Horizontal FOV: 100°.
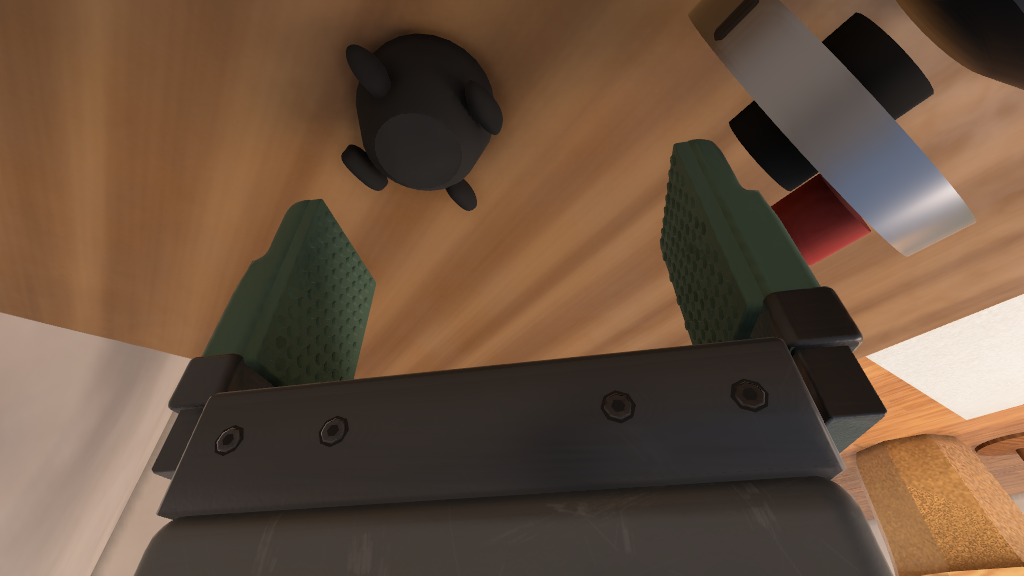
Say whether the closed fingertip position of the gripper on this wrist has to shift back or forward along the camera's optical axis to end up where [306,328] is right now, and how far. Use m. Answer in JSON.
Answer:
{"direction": "back", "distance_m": 0.023}

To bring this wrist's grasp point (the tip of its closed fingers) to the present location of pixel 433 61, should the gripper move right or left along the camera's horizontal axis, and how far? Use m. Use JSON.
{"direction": "left", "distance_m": 0.025}

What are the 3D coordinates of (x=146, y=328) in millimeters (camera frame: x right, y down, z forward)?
(-260, 29, 309)

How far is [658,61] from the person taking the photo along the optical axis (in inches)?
6.82

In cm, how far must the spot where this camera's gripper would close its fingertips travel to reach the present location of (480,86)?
5.6

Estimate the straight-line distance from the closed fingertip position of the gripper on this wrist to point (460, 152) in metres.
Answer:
0.048

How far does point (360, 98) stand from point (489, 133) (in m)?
0.051

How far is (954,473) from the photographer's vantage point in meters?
2.658

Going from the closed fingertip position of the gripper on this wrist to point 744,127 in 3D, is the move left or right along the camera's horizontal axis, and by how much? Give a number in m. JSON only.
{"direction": "right", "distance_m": 0.069}

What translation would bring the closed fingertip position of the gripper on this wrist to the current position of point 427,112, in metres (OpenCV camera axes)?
(-0.026, -0.042, 0.021)

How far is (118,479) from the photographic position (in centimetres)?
131.5

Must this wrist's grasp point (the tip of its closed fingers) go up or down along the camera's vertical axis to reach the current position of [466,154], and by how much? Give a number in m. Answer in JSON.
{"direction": "up", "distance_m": 0.031}

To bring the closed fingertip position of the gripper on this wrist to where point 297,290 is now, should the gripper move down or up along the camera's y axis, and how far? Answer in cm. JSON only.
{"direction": "down", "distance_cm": 2.0}

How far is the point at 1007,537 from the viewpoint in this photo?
2409 millimetres

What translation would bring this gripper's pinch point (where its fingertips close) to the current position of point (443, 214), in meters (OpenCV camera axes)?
(-0.034, -0.020, 0.103)

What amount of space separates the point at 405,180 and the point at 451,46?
0.053 meters

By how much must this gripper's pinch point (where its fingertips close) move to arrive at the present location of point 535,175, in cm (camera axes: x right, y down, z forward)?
(1.5, -3.6, 8.4)

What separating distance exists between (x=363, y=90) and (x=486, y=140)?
4.9 cm

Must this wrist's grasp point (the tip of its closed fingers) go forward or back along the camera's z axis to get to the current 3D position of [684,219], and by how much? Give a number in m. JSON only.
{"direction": "back", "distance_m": 0.022}

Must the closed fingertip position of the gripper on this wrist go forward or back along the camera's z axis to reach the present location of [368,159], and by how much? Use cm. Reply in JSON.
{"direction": "forward", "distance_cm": 4.3}
